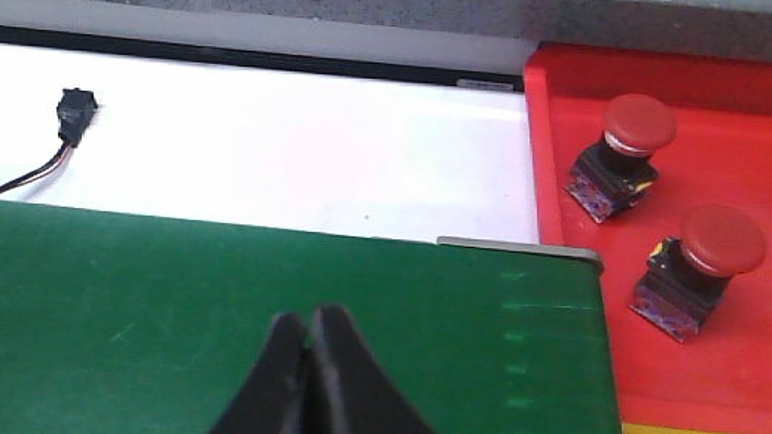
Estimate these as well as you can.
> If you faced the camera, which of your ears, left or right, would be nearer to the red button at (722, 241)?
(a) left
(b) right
a
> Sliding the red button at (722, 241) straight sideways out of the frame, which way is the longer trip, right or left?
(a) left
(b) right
a
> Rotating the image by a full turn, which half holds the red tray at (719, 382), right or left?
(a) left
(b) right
b
